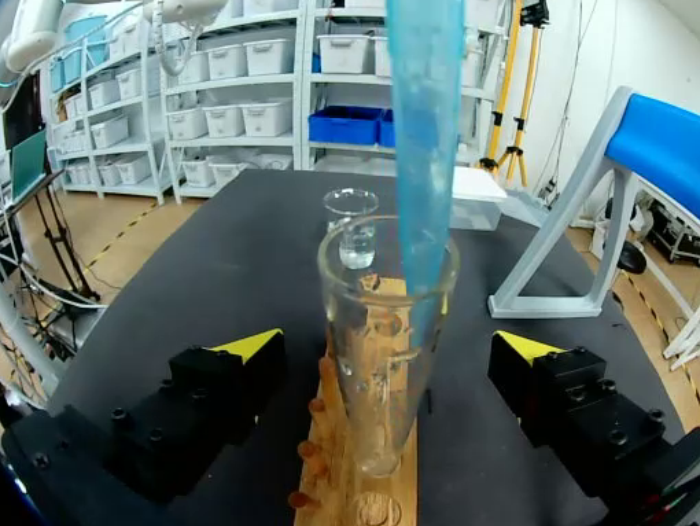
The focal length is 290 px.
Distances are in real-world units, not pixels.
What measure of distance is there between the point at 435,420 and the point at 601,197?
2.931m

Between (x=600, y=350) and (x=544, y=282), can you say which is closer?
(x=600, y=350)

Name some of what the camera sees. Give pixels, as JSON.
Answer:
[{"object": "tube", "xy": [380, 366]}]

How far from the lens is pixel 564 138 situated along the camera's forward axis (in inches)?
69.69

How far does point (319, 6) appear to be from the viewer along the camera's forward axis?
1242 mm

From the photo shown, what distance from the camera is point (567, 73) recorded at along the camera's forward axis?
1.430m

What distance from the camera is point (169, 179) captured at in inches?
87.58

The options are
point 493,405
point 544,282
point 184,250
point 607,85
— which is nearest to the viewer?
point 493,405

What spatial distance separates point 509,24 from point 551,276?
5.136ft

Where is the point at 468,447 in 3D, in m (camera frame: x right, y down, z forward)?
(0.087, 0.151, 0.184)

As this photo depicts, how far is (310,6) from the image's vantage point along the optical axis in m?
1.163

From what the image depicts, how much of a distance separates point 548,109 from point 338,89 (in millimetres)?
1702

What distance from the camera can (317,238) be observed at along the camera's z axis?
422mm

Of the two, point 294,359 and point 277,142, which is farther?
point 277,142

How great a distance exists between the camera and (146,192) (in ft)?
7.019

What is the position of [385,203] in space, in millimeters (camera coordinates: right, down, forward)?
(62, -105, 508)

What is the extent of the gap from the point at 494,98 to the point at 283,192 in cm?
146.1

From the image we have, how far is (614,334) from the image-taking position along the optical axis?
0.244 meters
